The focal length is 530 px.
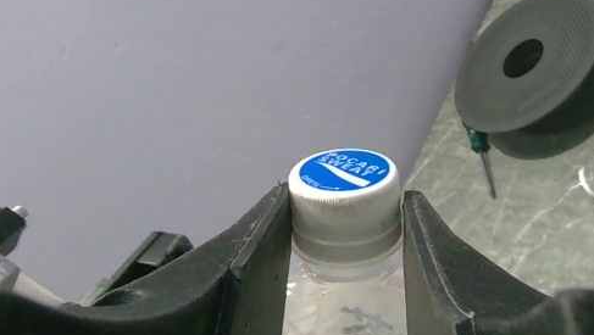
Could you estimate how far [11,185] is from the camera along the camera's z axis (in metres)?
0.588

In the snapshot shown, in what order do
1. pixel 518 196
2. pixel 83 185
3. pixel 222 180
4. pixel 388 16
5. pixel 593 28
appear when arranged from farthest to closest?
pixel 388 16 > pixel 222 180 > pixel 83 185 > pixel 518 196 > pixel 593 28

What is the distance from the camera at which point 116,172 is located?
62.6 centimetres

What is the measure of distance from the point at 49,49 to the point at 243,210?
28.2 centimetres

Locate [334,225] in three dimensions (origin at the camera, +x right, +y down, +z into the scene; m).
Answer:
(0.009, 0.014, 0.128)

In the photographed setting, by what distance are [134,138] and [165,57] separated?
0.325 feet

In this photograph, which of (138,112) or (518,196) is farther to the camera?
(138,112)

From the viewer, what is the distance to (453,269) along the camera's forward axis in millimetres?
86

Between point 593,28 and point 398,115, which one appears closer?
point 593,28

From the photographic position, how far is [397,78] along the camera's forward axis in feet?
2.506

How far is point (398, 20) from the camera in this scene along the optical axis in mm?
756

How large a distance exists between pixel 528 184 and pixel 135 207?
0.448 meters

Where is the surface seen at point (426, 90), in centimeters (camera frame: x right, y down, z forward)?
(19.8, -11.7, 78.5)

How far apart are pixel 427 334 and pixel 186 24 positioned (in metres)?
0.611

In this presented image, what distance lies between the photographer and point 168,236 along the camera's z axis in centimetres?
25.7

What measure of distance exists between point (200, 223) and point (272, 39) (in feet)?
0.812

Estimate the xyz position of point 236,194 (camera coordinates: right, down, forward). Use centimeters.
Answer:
(-7.4, 3.3, 68.3)

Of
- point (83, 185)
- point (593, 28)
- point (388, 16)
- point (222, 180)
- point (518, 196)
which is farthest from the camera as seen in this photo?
point (388, 16)

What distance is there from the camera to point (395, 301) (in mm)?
136

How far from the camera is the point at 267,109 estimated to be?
0.690m

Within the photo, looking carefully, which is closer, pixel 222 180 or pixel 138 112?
pixel 138 112

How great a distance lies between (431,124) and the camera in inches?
31.24

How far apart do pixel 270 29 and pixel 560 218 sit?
1.363 feet
